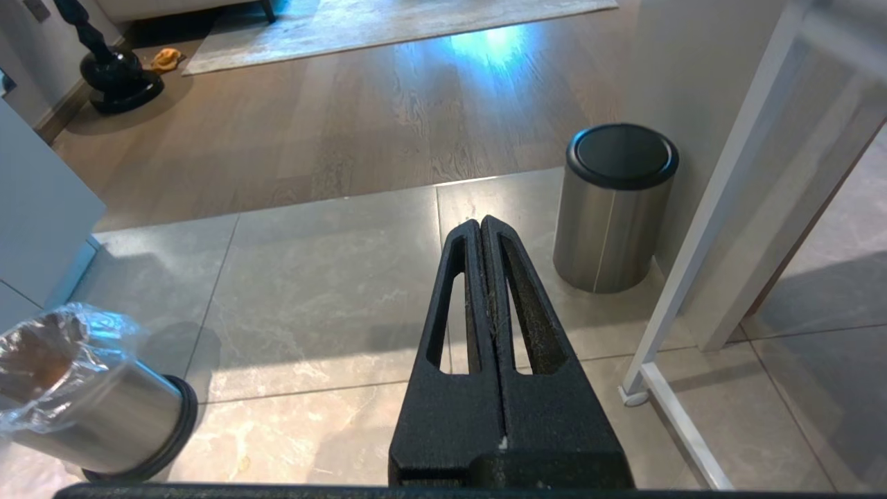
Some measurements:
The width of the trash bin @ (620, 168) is 19.7 cm.
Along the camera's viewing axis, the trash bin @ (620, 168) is 80.5 cm out.
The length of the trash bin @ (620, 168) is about 36.3 cm.
